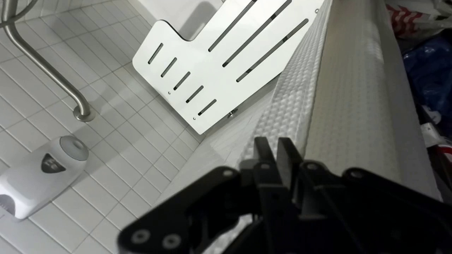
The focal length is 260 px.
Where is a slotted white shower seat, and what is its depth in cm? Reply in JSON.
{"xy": [208, 74], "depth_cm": 118.5}
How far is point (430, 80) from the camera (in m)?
1.102
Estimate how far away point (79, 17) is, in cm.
128.5
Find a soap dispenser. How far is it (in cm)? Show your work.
Location: (31, 183)
Edge pixels: (27, 154), (57, 196)
Size in the image = √((57 − 27)² + (196 − 154)²) = 52 px
Actual size ≈ 15.4 cm
Depth = focal length × actual size ÷ size in the image = 260 × 15.4 ÷ 52 = 77.0 cm
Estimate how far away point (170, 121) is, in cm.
137.0
